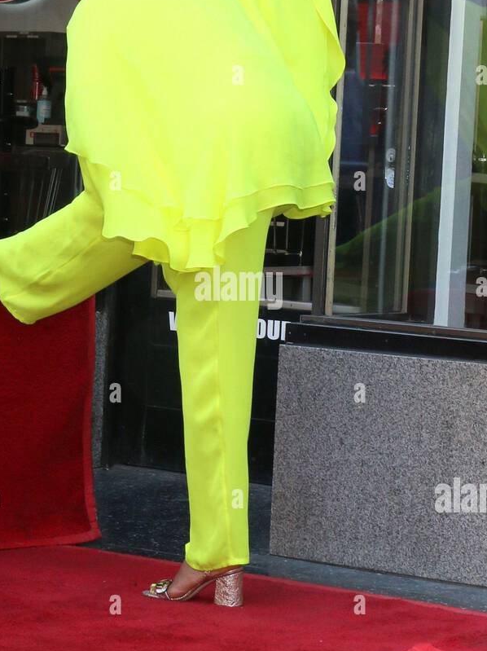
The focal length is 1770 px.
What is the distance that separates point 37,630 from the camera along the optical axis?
4.55 m

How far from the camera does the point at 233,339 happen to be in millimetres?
4828

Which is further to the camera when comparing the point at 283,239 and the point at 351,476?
the point at 283,239

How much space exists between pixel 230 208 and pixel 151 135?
0.31 meters

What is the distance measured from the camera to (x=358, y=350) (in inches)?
221

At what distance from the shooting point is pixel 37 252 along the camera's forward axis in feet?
17.3

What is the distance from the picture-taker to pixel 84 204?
514 cm

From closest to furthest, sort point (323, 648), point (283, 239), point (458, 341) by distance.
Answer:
point (323, 648), point (458, 341), point (283, 239)

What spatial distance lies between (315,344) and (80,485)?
3.01 ft

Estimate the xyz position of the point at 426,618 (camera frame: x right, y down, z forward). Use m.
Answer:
(0.50, 0.80, 4.86)

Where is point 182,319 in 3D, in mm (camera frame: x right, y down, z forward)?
(-169, -16, 4871)

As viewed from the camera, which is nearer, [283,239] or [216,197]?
[216,197]

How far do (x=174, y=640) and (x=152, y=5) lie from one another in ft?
5.56

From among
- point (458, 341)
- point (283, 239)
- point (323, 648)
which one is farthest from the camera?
point (283, 239)

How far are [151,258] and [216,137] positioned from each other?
39 cm

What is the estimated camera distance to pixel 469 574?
211 inches

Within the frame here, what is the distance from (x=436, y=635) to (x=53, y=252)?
63.2 inches

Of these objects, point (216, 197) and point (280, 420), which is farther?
point (280, 420)

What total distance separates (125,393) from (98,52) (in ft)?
8.69

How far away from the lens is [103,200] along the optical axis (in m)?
4.79

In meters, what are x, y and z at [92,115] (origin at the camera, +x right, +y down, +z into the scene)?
(-0.41, -0.57, 4.78)

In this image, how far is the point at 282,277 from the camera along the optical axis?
6692mm

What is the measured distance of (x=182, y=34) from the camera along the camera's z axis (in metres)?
4.77
